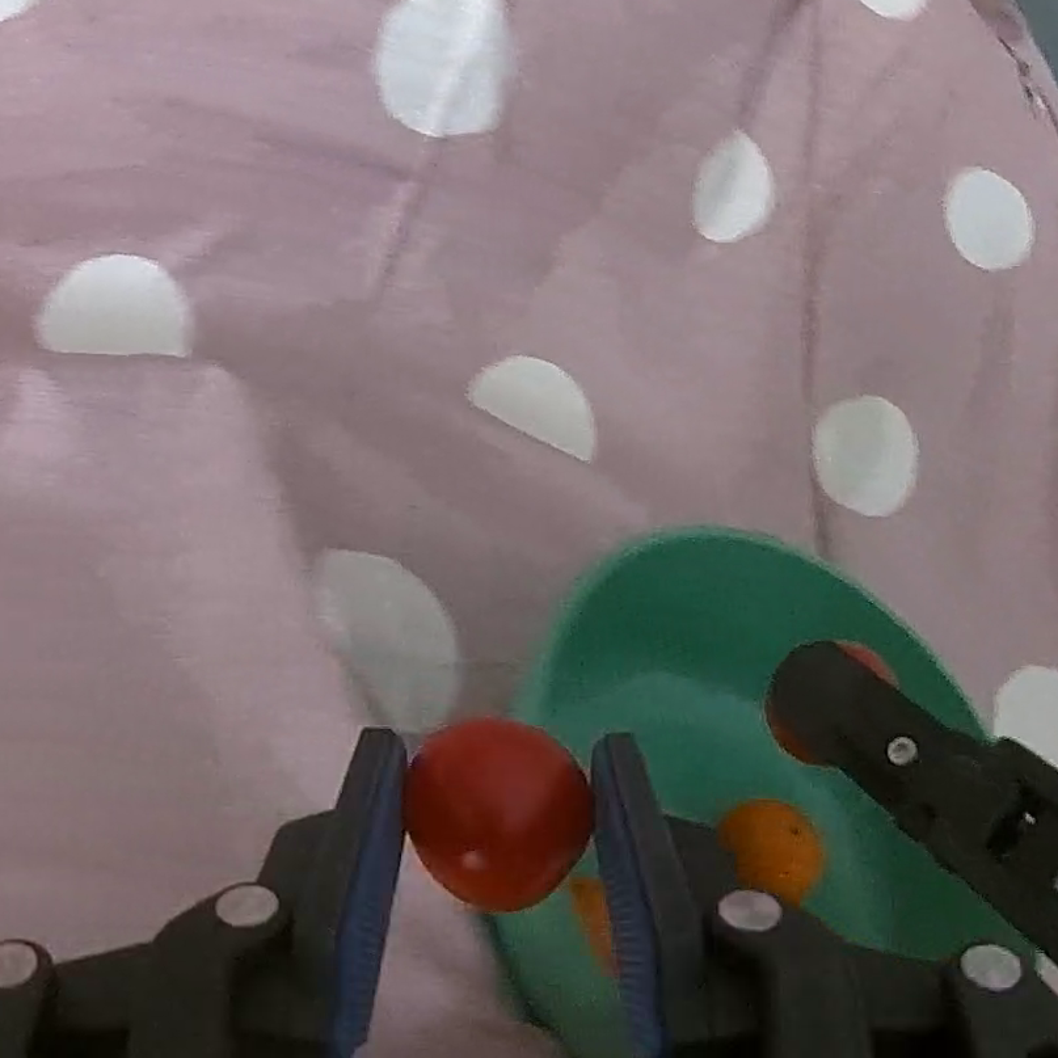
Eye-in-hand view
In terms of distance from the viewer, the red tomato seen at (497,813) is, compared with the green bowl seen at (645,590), closer.
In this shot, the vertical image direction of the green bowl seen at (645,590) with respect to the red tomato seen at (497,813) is up.
